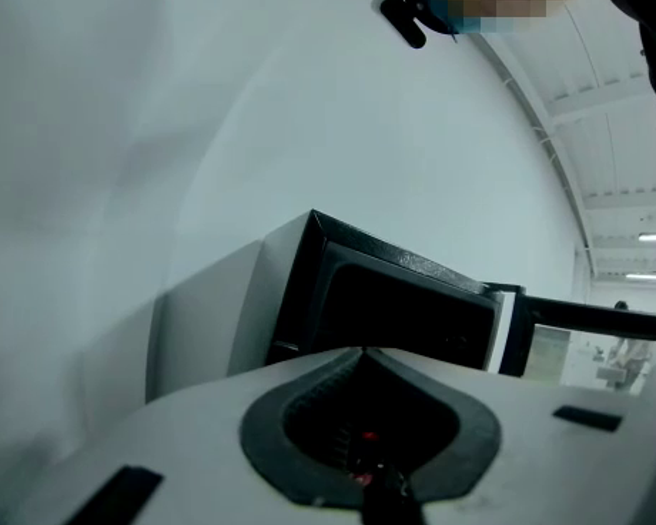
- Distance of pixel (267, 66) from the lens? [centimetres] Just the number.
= 38.5
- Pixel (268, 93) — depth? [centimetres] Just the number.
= 40.1
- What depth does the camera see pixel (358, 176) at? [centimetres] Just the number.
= 53.0
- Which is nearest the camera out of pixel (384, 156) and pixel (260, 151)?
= pixel (260, 151)
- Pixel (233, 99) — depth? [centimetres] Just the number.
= 36.7
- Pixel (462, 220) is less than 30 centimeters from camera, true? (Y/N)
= N
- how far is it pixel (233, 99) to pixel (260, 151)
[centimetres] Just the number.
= 13.2
